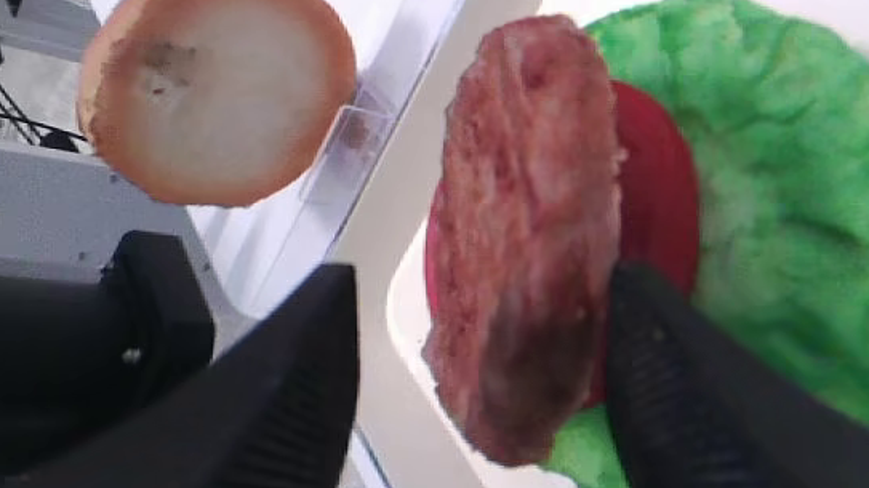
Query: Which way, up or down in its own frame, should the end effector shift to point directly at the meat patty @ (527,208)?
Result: up
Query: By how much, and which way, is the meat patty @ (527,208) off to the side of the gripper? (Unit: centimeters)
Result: 0.7cm right
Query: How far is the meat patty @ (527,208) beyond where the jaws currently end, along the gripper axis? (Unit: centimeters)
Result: 0.8cm
